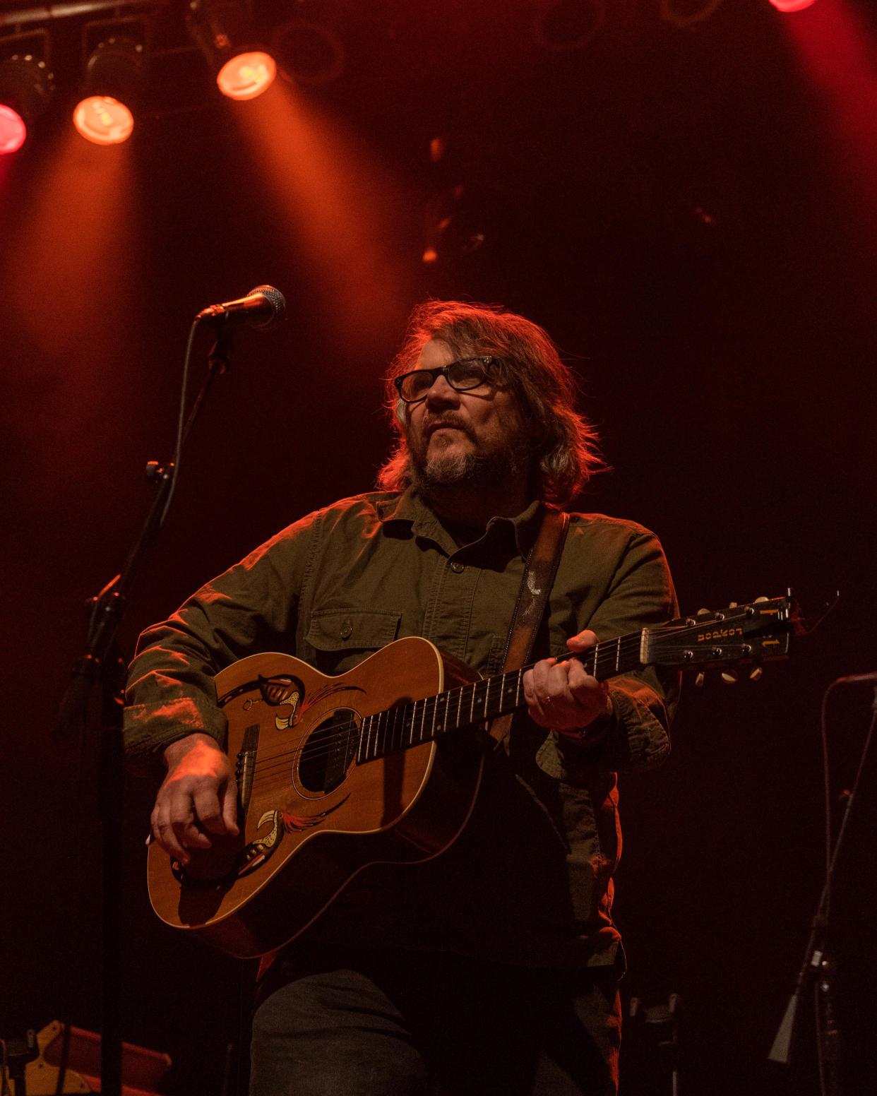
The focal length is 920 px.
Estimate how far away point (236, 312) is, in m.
2.572
